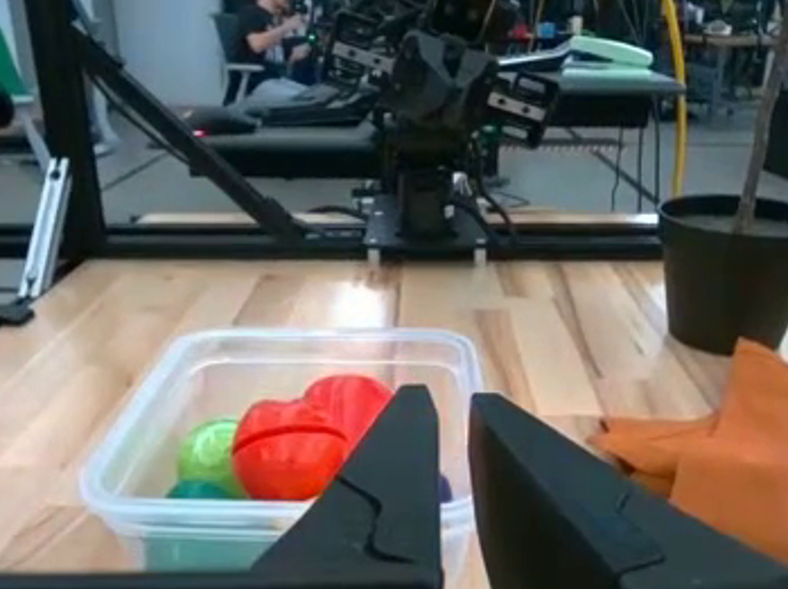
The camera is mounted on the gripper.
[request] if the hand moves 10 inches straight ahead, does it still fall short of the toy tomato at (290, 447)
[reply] No.
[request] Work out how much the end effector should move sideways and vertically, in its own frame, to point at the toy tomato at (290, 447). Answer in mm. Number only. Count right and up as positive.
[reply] [-48, -119]
